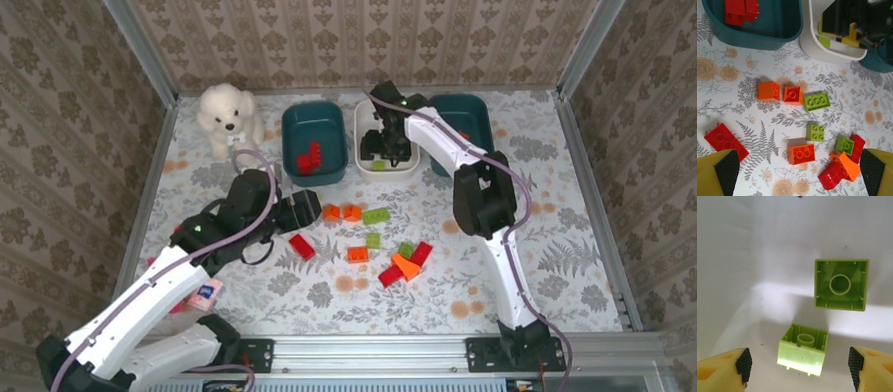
Depth order question: does the spot at pixel x=702, y=268 come after the spot at pixel x=820, y=339 going away from the camera? Answer yes or no.
Answer:
No
Depth order question: does the spot at pixel x=724, y=221 come after the spot at pixel x=772, y=253 going away from the camera? Answer yes or no.
Answer:
No
the depth at the lime green lego located at x=803, y=353? Tell me briefly.
Answer:
10.4 cm or so.
how far away is the spot at pixel x=729, y=207 from the camera in this shot
Tell me briefly.
Answer:
It's 10.1 cm away.
The spot at pixel x=881, y=274 — depth? Tell me briefly.
Answer:
That's 11.1 cm.
Can you tell how far the spot at pixel x=862, y=258 is from the camera? Tell me briefly.
Answer:
Its depth is about 11.2 cm.
What's the as-the-crow-flies distance from the spot at pixel x=881, y=274 to the lime green lego located at x=803, y=353? Tell me briefly.
Answer:
Just about 7.7 cm.
